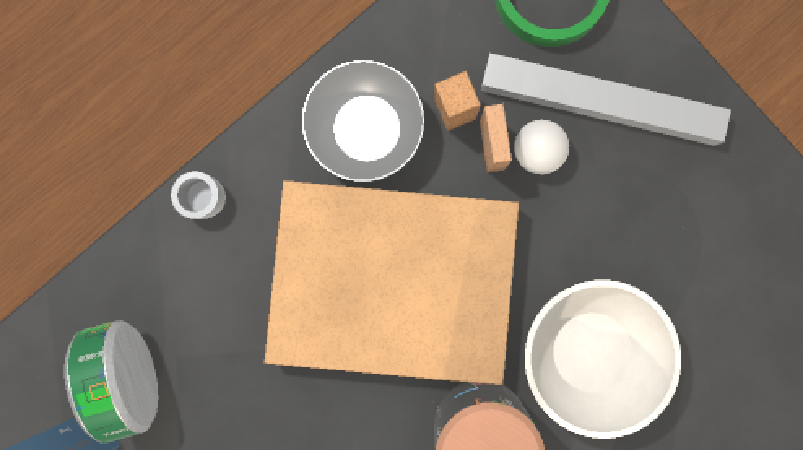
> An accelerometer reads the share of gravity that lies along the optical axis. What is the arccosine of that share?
3 degrees
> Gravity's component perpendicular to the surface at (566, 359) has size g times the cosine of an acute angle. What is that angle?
0 degrees
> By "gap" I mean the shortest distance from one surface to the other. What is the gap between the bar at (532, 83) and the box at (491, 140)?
20 mm
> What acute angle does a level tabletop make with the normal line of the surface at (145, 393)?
0 degrees
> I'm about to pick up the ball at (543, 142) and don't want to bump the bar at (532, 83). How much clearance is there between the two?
16 mm
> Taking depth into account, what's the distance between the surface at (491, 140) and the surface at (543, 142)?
50 mm
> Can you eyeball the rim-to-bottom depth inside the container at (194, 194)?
23 mm
